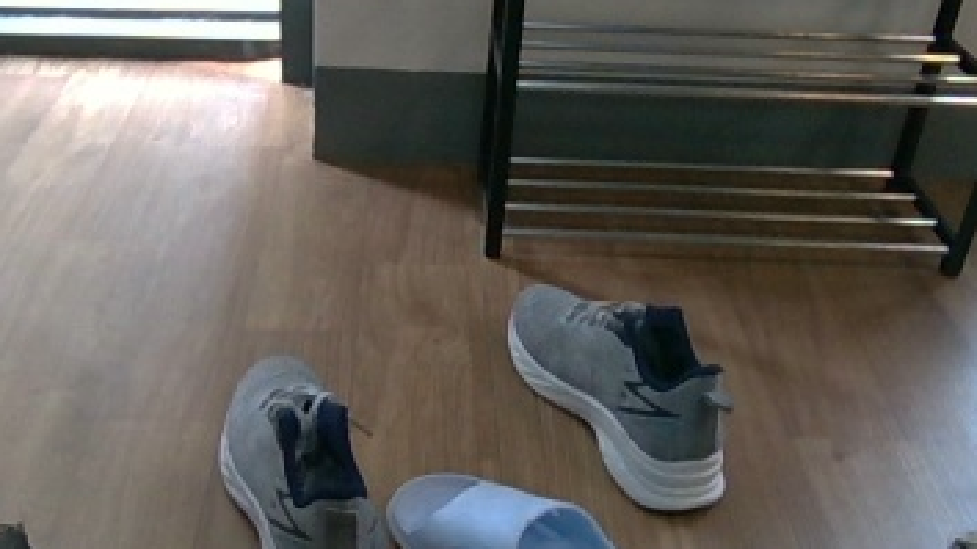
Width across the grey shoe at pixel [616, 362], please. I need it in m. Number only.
0.102
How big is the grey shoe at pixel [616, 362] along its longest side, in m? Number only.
0.217
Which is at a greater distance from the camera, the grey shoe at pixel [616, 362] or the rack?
rack
